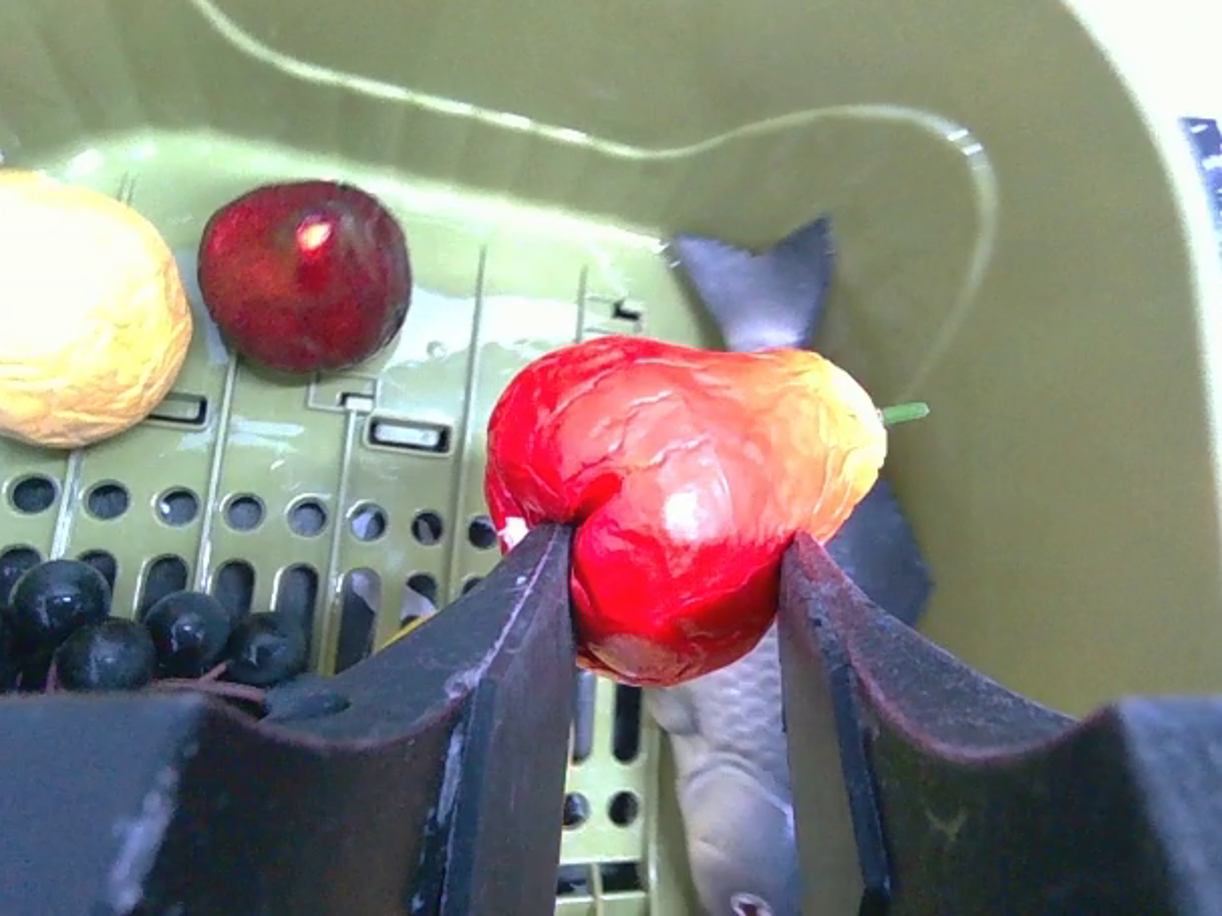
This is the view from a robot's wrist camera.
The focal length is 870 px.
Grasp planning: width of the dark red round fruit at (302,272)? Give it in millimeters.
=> 49 millimeters
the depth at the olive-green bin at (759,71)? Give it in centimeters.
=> 21.2 centimeters
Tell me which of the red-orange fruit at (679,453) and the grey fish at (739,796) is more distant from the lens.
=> The grey fish
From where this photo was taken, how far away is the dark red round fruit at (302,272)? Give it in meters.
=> 0.196 meters
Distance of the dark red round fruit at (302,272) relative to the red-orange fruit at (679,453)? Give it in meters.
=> 0.117 meters
